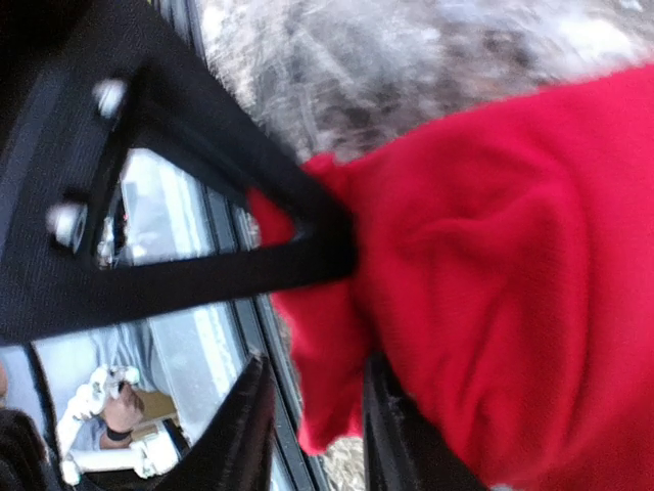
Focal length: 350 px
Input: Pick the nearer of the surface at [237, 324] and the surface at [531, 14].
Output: surface at [531, 14]
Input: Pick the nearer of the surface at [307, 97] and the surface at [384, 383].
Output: surface at [384, 383]
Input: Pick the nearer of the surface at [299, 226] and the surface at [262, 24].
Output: surface at [299, 226]
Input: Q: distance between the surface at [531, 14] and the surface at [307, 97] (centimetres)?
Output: 6.7
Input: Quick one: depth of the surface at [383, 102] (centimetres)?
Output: 7.4
